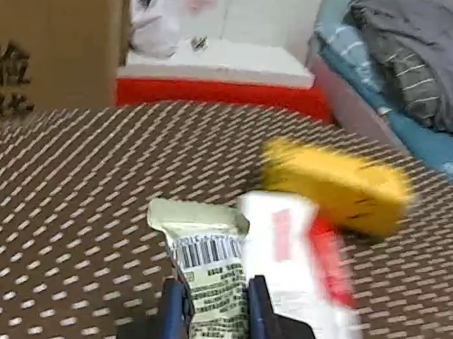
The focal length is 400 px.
- To place the yellow carton at (365, 196) at the cardboard box at (17, 14), which direction across the image would it travel, left or right?
- Left
- Given a 10 centimetres finger opening, is the yellow carton at (365, 196) too wide?
- No
- The yellow carton at (365, 196) won't move. To reach it, does the cardboard box at (17, 14) go up or down in the image?
- Down
- Relative to where the cardboard box at (17, 14) is, is the yellow carton at (365, 196) farther from the lens or closer to it?
- Closer
